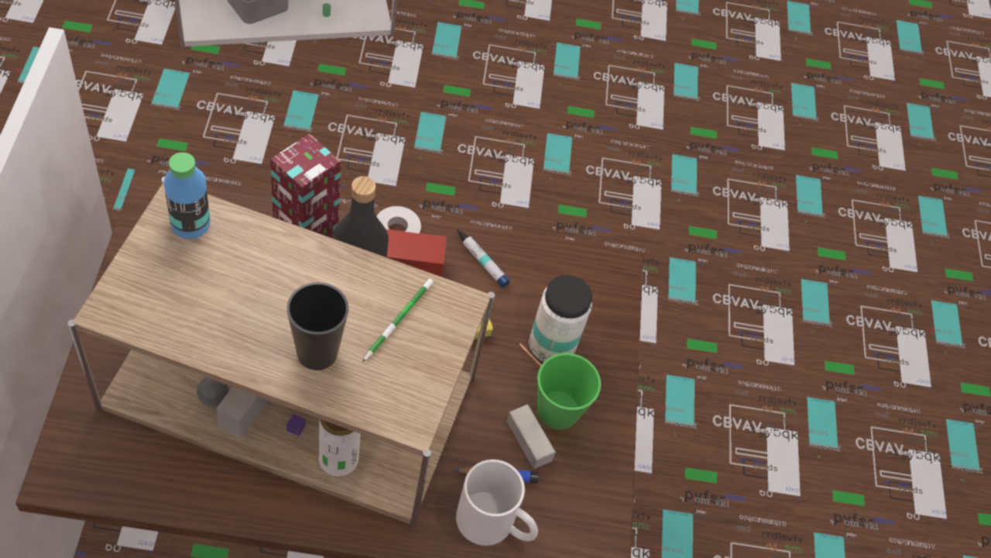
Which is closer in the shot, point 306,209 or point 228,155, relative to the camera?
point 306,209

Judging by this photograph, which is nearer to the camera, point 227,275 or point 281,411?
point 227,275

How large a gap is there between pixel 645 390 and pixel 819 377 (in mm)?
389

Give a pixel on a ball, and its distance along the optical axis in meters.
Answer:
(211, 392), 1.581 meters

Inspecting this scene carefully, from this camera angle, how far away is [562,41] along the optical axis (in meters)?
2.96

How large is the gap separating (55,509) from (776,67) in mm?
2136

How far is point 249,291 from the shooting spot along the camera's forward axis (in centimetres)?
147.4

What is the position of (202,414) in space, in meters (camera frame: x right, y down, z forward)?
(-0.400, 0.184, 1.605)

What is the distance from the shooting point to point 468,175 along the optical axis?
2.68 meters

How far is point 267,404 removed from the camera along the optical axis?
162.5 centimetres

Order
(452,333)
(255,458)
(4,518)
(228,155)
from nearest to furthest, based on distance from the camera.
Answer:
(452,333) → (255,458) → (4,518) → (228,155)

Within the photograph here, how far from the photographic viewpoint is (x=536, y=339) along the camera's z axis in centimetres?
170.5

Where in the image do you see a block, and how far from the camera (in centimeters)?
(530, 436), 163.2 centimeters

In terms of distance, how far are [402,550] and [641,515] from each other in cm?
83.7

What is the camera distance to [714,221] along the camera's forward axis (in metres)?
2.70

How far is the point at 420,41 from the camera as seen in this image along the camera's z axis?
9.489 feet

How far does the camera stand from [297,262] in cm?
150.6

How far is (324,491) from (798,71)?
1.93 m

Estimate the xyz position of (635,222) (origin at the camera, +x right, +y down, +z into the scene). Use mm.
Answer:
(317, -127, 2670)
